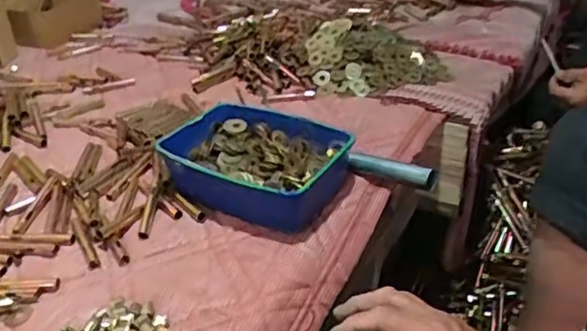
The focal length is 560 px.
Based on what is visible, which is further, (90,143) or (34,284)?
(90,143)

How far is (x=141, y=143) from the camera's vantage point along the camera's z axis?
2.445 ft

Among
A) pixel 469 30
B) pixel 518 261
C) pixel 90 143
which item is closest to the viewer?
pixel 90 143

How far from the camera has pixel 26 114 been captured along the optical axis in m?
0.842

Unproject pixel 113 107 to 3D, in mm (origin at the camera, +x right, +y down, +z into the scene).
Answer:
(-280, -89, 868)

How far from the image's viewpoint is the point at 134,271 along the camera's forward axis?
56.8cm

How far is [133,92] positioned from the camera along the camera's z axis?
0.910m

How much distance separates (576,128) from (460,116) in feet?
0.523

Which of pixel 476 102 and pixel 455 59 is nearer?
pixel 476 102

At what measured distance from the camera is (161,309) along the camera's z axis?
0.516m

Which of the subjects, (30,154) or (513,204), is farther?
(513,204)

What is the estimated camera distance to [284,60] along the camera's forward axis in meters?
0.937

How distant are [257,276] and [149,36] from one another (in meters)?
0.727

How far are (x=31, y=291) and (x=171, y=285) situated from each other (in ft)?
0.439

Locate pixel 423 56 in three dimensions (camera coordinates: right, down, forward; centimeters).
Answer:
(23.8, -19.8, 101.7)

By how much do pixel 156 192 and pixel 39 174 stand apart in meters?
0.173

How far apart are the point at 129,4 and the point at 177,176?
2.600 feet

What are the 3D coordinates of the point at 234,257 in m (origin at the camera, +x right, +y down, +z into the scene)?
(-0.060, 0.093, 0.568)

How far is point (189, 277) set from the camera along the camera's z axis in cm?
55.1

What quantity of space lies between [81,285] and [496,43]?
0.929 metres

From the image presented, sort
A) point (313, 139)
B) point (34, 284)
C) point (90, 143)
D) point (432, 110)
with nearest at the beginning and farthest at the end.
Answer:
point (34, 284) → point (313, 139) → point (90, 143) → point (432, 110)

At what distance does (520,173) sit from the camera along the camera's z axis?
44.10 inches

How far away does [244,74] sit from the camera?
91.9cm
